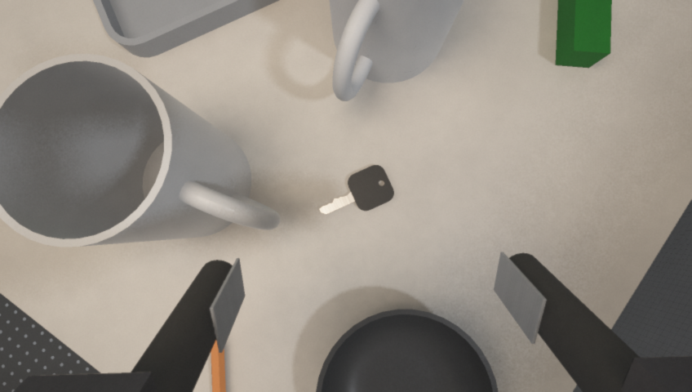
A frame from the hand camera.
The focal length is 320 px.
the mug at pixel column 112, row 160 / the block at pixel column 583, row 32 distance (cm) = 30
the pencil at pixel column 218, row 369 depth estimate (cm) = 20
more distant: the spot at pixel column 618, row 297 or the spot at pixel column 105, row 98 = spot at pixel column 618, row 297
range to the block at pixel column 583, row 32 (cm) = 20
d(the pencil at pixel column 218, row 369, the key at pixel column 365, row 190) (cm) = 15
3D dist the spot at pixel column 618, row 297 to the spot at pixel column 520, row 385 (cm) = 9
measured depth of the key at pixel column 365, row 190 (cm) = 21
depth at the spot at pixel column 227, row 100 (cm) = 23
